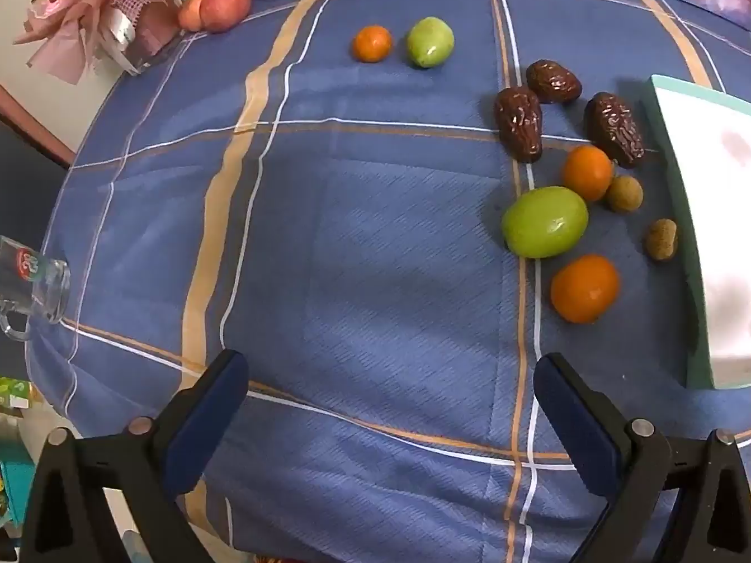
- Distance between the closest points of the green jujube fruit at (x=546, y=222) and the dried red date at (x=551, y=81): 3 inches
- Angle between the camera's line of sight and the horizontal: 71 deg
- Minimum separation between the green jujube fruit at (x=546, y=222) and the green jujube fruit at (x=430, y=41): 5 inches
